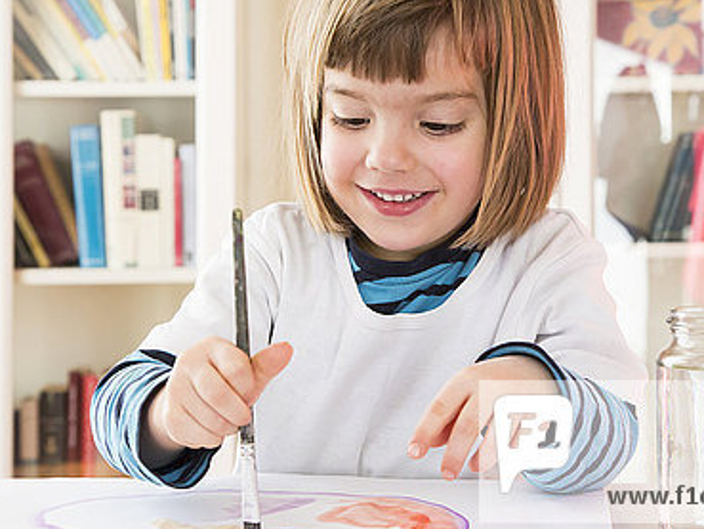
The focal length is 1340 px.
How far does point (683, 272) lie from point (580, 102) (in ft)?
1.12

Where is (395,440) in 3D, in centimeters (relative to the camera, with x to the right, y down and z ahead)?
(4, 15, 113)

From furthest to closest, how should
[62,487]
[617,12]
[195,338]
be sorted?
1. [617,12]
2. [195,338]
3. [62,487]

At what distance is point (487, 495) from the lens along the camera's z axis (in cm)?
83

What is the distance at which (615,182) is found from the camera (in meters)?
2.26

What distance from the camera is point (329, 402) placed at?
3.77 feet

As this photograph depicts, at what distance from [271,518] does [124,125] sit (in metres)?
1.61

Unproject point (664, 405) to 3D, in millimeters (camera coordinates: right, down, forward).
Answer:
(164, 74, 699)

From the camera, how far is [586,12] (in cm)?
223

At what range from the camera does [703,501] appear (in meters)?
0.68

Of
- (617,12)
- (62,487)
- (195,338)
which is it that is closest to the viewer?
(62,487)

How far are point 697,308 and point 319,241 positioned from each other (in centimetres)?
56

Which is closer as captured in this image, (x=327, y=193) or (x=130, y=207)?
(x=327, y=193)

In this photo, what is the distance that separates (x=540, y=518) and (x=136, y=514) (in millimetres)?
233

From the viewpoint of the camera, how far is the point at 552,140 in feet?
3.82

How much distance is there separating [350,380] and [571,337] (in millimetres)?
230

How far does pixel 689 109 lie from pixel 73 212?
41.9 inches

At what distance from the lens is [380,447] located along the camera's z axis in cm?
113

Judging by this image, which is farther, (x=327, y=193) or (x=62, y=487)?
(x=327, y=193)

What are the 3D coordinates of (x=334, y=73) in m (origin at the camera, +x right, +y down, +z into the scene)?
(-0.01, -0.15, 1.08)

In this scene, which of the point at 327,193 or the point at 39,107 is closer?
the point at 327,193

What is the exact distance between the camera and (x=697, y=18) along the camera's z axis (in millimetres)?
2272

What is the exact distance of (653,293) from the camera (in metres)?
2.27
